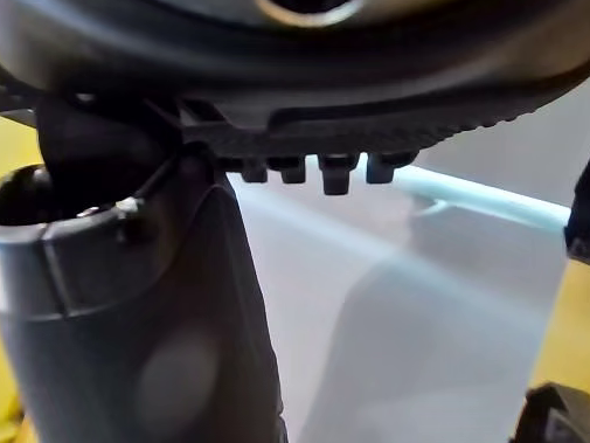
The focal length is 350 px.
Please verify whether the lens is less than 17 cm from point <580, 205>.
Yes
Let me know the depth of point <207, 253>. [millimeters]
58 mm
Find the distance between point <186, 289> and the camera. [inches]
2.2 in
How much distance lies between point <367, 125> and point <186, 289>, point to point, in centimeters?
3.9 cm
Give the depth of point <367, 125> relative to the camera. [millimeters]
58 mm
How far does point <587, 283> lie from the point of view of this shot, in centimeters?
10.6 cm
